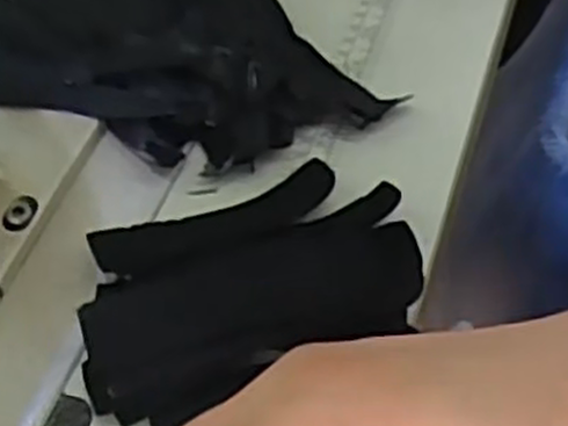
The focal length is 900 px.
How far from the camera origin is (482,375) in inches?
7.62

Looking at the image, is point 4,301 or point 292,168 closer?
point 4,301

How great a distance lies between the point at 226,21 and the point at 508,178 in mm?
306

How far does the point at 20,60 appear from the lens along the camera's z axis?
0.410 metres

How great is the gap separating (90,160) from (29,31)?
0.083 metres

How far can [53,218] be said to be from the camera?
0.363m

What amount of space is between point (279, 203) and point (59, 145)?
0.324 feet

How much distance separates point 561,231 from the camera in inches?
26.26

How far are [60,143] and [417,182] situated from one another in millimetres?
152

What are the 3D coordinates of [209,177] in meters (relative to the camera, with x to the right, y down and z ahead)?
(-0.032, -0.015, 0.383)

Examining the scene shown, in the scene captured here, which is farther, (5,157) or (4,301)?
(5,157)

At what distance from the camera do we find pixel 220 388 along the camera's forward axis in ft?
1.019

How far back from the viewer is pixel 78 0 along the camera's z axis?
439mm

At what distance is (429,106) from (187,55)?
111 millimetres

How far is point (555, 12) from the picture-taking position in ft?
2.526

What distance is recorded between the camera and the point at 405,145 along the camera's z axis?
389 mm

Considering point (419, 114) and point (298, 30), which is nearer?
point (419, 114)

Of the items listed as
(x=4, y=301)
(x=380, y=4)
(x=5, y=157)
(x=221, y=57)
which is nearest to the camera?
(x=4, y=301)

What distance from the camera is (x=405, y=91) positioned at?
0.411 meters

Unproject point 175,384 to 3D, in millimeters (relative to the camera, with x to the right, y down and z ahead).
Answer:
(-38, 60, 308)

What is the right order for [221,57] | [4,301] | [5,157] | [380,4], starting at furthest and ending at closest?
[380,4] → [221,57] → [5,157] → [4,301]

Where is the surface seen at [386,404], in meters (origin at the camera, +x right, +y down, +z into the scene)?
(0.021, 0.039, 0.183)

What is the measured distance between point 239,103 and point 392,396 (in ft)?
0.792
